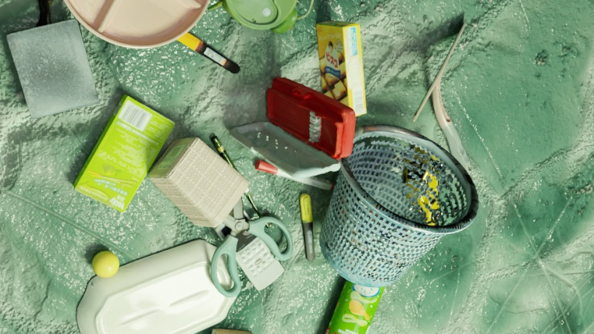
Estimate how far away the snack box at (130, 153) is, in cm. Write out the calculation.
Edges: (150, 108), (97, 200)
Physical size parallel to the image plane ≈ 15.6 cm
Size in the image = sqrt((150 - 97)^2 + (200 - 108)^2) = 106 px
Focal length ≈ 720 px
Distance from the camera = focal length * physical size / size in the image = 720 * 15.6 / 106 = 106.0 cm
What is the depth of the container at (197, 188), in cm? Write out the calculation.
Edges: (165, 151), (232, 211)
Physical size parallel to the image plane ≈ 13.3 cm
Size in the image = sqrt((232 - 165)^2 + (211 - 151)^2) = 90 px
Distance from the camera = focal length * physical size / size in the image = 720 * 13.3 / 90 = 106.4 cm
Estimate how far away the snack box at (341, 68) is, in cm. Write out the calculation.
Edges: (348, 22), (356, 115)
Physical size parallel to the image plane ≈ 14.5 cm
Size in the image = sqrt((356 - 348)^2 + (115 - 22)^2) = 93 px
Distance from the camera = focal length * physical size / size in the image = 720 * 14.5 / 93 = 112.3 cm
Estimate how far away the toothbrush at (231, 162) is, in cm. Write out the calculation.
Edges: (211, 133), (261, 216)
Physical size parallel to the image plane ≈ 15.4 cm
Size in the image = sqrt((261 - 211)^2 + (216 - 133)^2) = 97 px
Distance from the camera = focal length * physical size / size in the image = 720 * 15.4 / 97 = 114.3 cm
